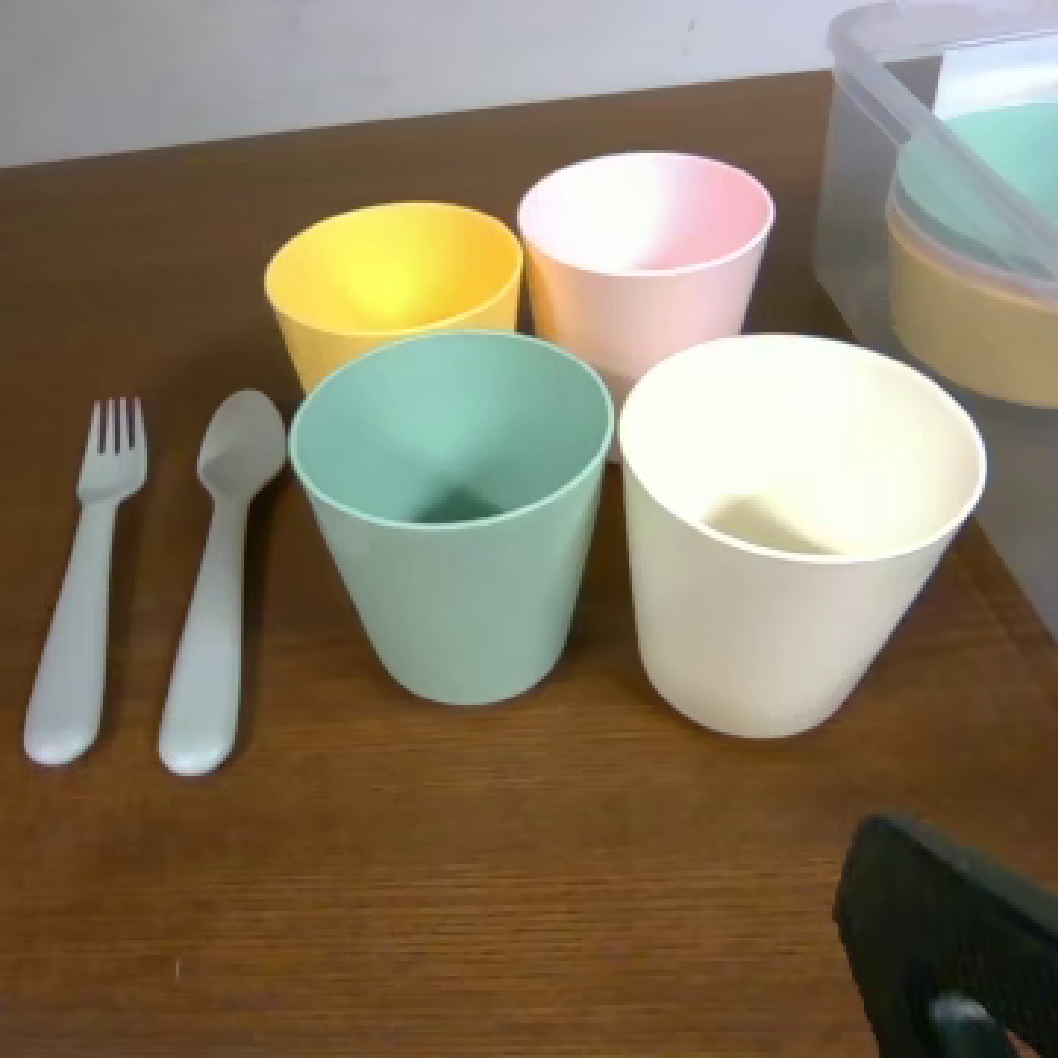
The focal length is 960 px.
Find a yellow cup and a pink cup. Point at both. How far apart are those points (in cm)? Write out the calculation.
Yellow cup: at (404, 268), depth: about 31.9 cm
Pink cup: at (645, 224), depth: about 32.1 cm
Offset in the image plane: about 8.3 cm
Depth offset = 32.1 - 31.9 = 0.2 cm
Distance = sqrt(offset in the image plane^2 + depth offset^2) = sqrt(8.3^2 + 0.2^2) = 8.3 cm
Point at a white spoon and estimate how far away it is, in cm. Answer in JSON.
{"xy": [239, 456], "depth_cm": 35.2}
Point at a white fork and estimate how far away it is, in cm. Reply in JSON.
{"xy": [63, 703], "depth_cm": 28.4}
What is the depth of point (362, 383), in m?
0.252
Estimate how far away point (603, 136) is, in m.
0.523
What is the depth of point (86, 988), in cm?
22.9
